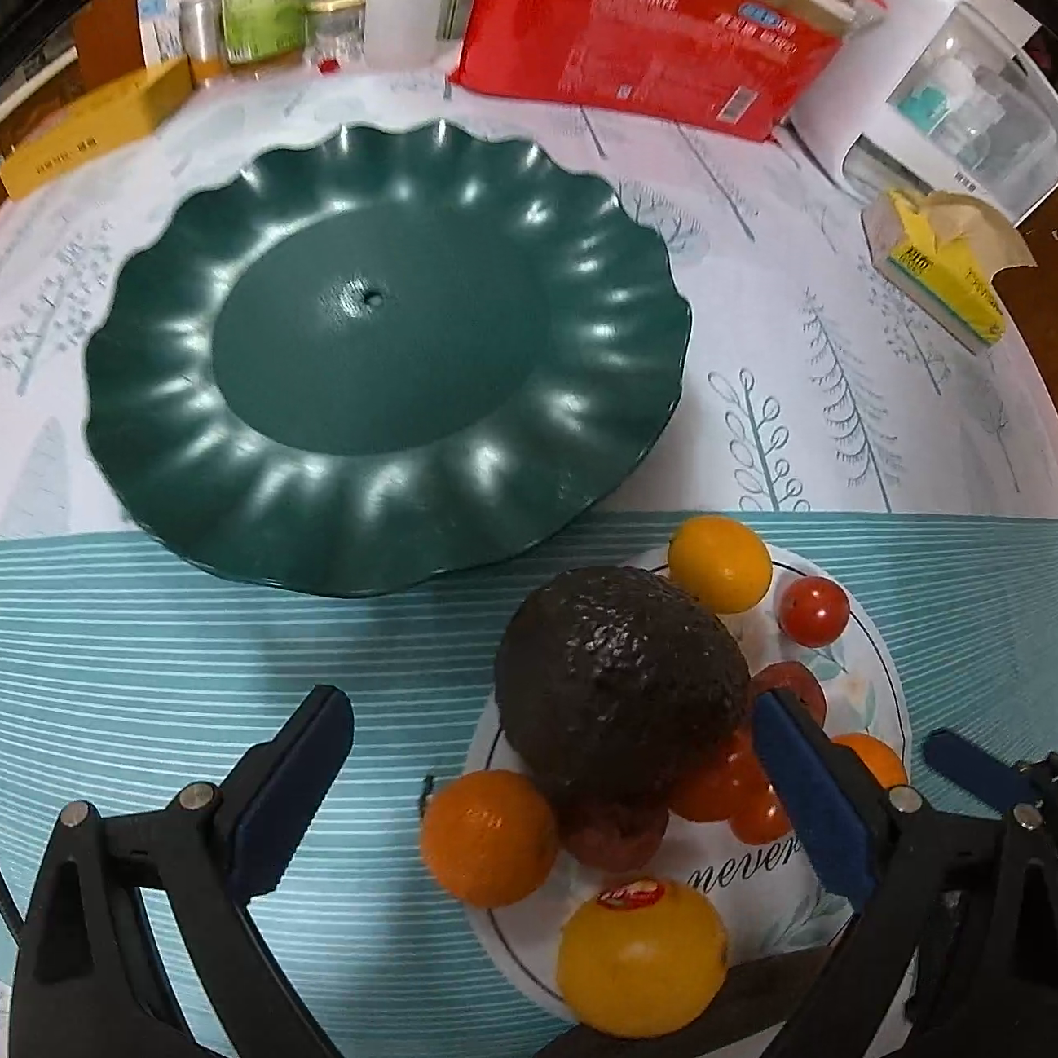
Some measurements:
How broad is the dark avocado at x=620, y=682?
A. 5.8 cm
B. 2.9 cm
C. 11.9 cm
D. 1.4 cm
A. 5.8 cm
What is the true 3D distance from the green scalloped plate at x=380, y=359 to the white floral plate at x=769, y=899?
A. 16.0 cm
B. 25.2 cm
B. 25.2 cm
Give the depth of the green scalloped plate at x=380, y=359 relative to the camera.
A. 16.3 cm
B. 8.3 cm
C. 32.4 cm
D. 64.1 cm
A. 16.3 cm
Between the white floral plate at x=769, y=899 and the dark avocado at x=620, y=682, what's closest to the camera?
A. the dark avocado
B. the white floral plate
A. the dark avocado
